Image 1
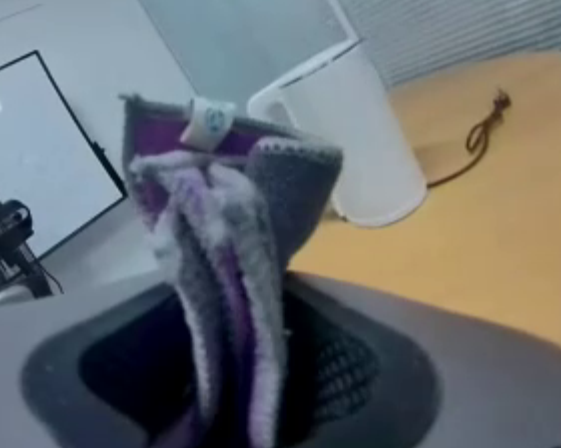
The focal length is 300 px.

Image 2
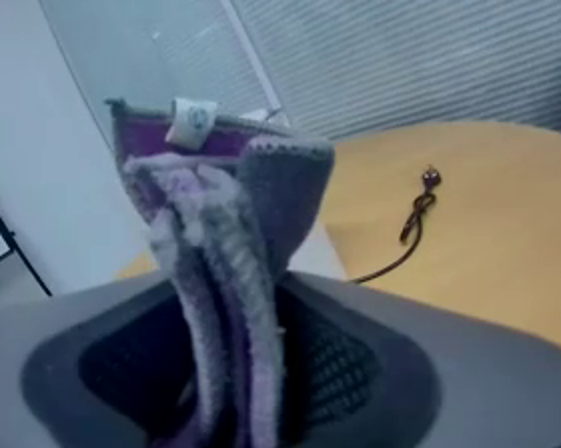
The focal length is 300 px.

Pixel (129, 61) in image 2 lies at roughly 1048 mm from the camera.
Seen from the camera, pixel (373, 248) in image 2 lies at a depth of 470 mm.
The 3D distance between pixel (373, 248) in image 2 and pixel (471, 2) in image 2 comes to 624 mm.
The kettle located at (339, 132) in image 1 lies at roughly 389 mm from the camera.
